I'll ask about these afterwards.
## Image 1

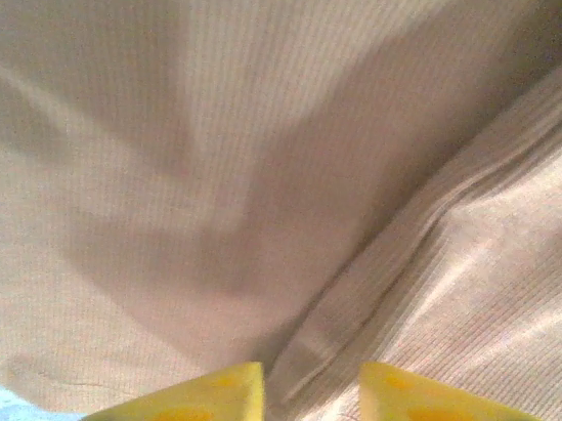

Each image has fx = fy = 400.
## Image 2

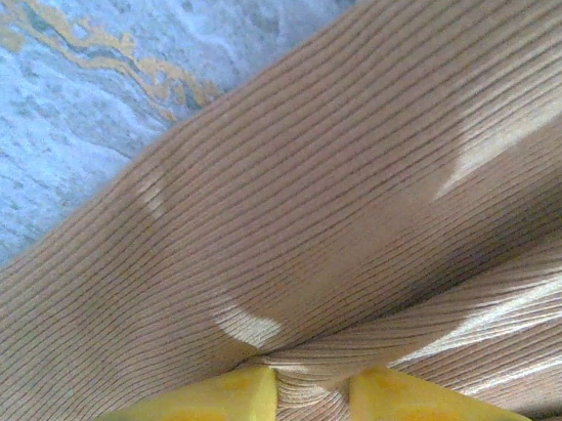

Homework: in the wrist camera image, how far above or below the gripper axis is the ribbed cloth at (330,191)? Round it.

Up by 0.05 m.

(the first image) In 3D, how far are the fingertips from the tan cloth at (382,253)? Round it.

~0.04 m.

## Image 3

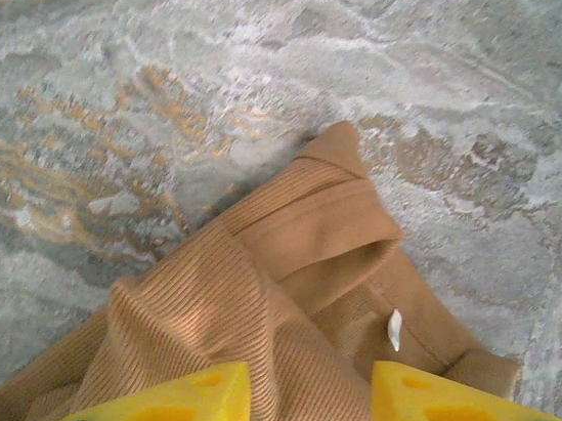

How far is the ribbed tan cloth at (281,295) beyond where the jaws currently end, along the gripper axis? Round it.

~0.05 m.

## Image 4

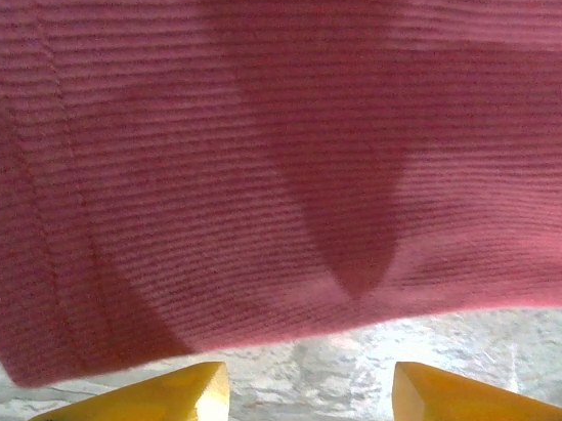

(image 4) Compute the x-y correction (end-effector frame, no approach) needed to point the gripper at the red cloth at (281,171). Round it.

Left by 0.01 m, up by 0.05 m.

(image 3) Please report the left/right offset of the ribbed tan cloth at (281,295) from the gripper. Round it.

Left by 0.01 m.

